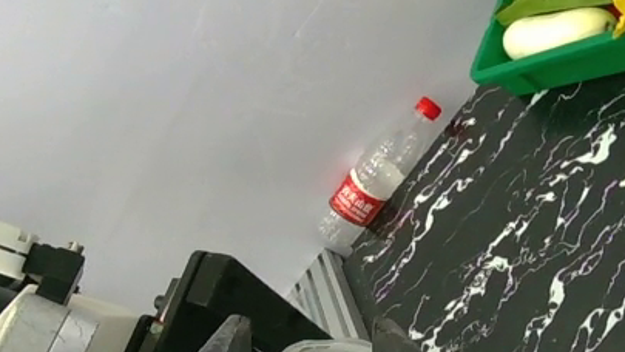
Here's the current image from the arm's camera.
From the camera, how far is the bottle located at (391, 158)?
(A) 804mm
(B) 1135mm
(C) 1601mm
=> (A)
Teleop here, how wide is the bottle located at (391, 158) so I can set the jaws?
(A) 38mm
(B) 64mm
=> (B)
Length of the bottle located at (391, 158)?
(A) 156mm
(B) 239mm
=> (B)
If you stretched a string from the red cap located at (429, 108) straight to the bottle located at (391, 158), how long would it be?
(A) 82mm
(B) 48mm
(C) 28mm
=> (A)
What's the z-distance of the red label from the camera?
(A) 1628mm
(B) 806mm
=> (B)
